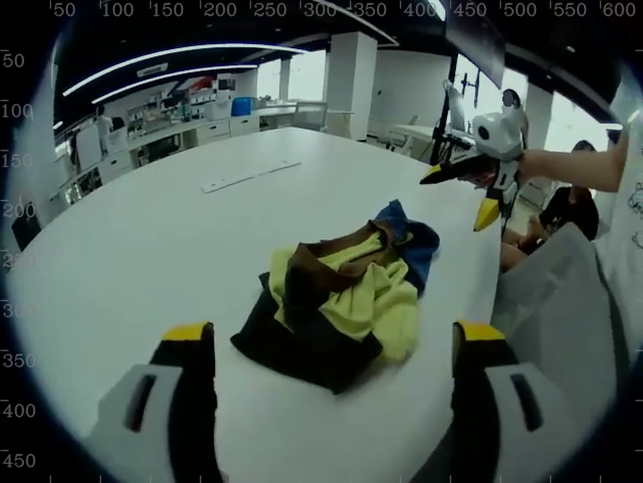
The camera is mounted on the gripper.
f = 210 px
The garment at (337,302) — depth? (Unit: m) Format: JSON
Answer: {"answer_m": 0.185}
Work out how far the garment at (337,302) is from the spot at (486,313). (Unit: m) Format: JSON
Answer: {"answer_m": 0.218}
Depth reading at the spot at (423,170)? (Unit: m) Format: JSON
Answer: {"answer_m": 0.679}
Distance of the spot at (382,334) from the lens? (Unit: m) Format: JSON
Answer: {"answer_m": 0.178}
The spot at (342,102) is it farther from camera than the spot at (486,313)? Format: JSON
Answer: {"answer": true}
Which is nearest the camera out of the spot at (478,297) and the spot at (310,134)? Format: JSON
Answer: {"answer": "spot at (478,297)"}
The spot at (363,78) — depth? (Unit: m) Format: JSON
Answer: {"answer_m": 3.584}
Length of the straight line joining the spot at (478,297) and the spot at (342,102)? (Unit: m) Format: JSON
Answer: {"answer_m": 4.706}
